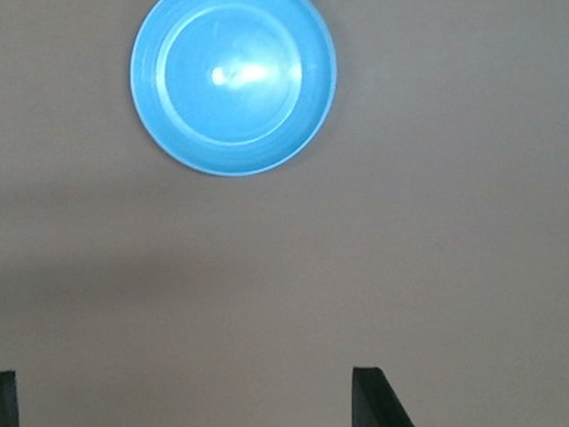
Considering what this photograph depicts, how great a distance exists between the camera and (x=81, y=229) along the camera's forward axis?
1.871 ft

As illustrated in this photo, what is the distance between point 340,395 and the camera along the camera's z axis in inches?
24.57

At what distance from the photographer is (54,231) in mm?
568

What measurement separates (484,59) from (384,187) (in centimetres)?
16.2

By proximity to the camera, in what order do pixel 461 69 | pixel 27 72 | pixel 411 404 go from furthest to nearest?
pixel 411 404, pixel 461 69, pixel 27 72

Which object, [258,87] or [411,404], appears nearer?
[258,87]

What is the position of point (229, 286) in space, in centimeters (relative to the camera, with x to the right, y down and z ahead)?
(-5.8, 7.5, 59.4)

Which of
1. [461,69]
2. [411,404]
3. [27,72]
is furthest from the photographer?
[411,404]

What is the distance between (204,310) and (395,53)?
0.326 m

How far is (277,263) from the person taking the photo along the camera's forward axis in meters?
0.595

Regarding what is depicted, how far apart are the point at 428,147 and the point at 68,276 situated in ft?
1.293

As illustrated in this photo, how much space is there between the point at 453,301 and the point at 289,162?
22.6cm

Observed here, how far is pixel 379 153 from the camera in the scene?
58.7 centimetres

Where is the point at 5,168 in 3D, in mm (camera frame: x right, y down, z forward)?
(-286, -46, 553)

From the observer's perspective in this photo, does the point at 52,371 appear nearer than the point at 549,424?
Yes

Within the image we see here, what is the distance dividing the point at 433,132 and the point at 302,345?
0.844 feet

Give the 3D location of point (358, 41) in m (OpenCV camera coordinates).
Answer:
(0.073, -0.172, 0.567)

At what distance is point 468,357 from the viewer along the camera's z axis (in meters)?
0.631

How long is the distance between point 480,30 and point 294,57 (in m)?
0.189

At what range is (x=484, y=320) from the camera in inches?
24.65

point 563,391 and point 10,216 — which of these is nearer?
point 10,216

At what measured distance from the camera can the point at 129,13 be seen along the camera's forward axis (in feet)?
1.774

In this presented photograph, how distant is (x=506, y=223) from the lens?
0.612 meters
